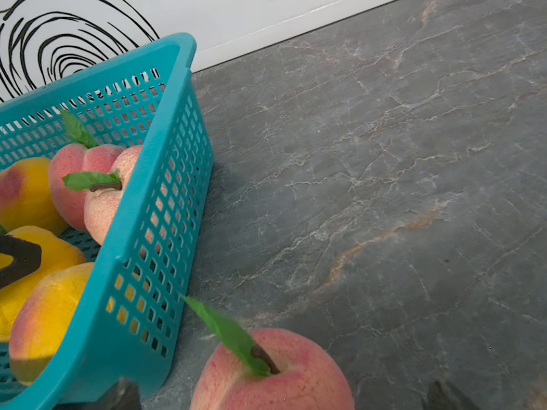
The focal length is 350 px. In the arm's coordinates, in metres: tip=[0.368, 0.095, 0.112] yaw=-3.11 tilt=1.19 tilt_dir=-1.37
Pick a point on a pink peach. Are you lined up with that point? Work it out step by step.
Pink peach: pixel (269, 409)
Where the gripper would land if lowered vertically: (354, 397)
Offset right in the picture ≈ -0.025 m
Offset up in the picture ≈ -0.006 m
Picture right, in the arm's axes = (cos(yaw), sin(yaw)) = (cos(-3.11), sin(-3.11)) = (-1.000, -0.032)
Picture up, in the arm's axes = (-sin(yaw), cos(yaw)) = (0.032, -1.000)
Move = offset right × picture right + offset up × picture up = -0.025 × (-1.000, -0.032) + (-0.006) × (0.032, -1.000) = (0.025, 0.007) m
Target = tip + move = (0.368, 0.095) + (0.025, 0.007) = (0.393, 0.102) m
Distance to move = √(0.025² + 0.007²) = 0.026 m
Lined up (within 0.02 m)? 0.026 ≥ 0.02, so no
